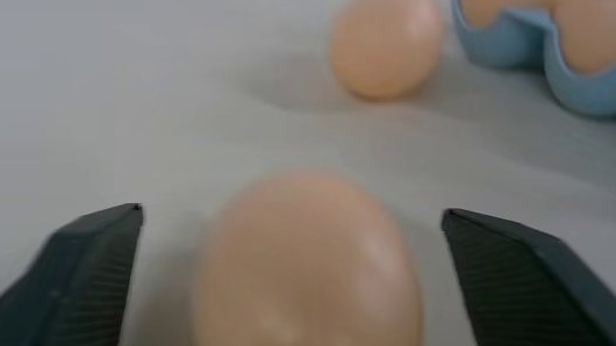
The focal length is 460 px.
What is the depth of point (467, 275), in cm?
8.9
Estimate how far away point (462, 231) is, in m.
0.093
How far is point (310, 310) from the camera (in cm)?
7.6
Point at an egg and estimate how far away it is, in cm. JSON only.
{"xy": [307, 308], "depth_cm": 7.6}
